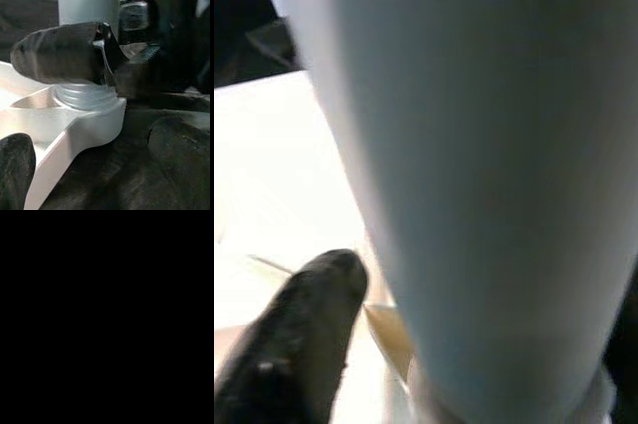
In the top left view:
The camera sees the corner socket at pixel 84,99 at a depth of 14.9 centimeters.
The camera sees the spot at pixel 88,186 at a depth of 14.5 centimeters.
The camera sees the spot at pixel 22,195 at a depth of 7.7 centimeters.
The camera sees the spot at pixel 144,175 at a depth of 15.2 centimeters.
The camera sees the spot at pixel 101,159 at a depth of 16.3 centimeters.
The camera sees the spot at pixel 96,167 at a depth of 15.7 centimeters.
